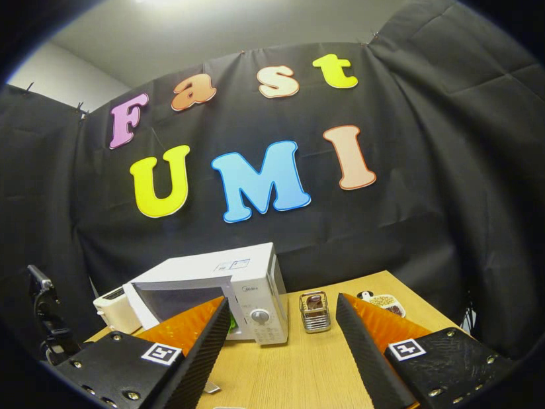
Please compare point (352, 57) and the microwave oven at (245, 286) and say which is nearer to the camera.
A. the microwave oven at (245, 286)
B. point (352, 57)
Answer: A
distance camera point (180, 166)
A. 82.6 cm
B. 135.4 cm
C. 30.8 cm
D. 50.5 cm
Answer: A
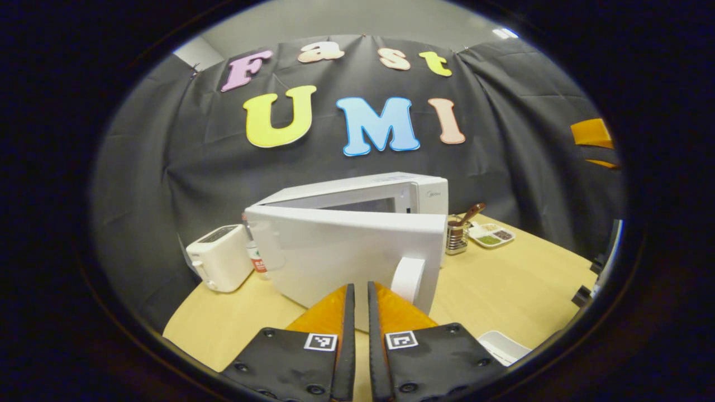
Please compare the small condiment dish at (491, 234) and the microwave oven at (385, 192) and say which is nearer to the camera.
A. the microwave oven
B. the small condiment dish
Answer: A
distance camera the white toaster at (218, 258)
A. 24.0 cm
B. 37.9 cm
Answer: B
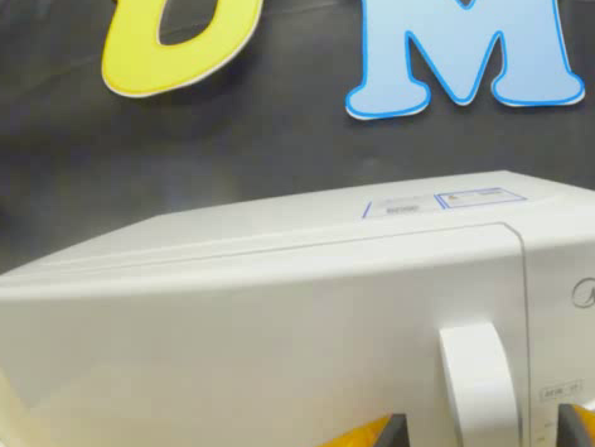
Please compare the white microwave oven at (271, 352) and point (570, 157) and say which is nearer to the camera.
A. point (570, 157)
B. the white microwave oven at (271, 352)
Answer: B
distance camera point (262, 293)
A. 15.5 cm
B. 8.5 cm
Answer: A
